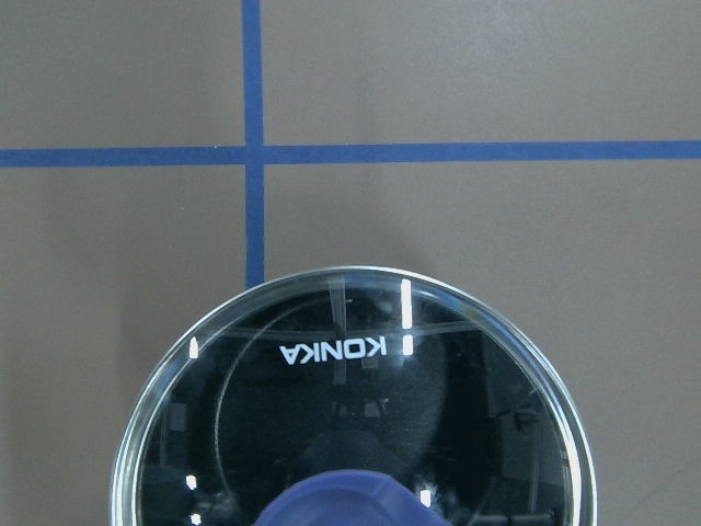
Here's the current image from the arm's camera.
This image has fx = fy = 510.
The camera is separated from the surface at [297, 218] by 0.275 m.
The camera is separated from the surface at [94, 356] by 0.274 m.
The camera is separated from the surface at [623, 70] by 0.277 m.
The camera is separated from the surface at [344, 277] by 0.218 m.
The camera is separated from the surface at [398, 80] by 0.277 m.
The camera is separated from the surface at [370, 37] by 0.277 m.
